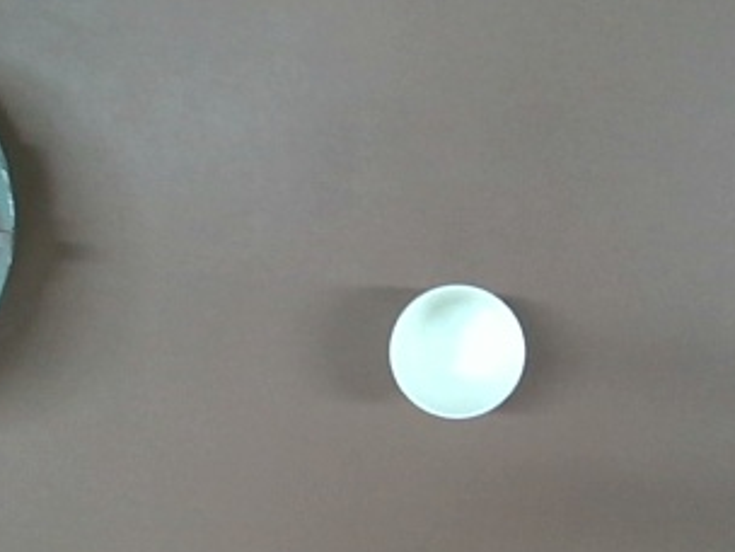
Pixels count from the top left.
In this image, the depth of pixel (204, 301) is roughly 62 centimetres.
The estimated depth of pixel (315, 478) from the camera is 63 centimetres.
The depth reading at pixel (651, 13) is 60 centimetres.
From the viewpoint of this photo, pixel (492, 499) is 62 centimetres away.
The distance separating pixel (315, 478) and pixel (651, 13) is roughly 37 centimetres.
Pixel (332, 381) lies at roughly 62 centimetres from the camera.
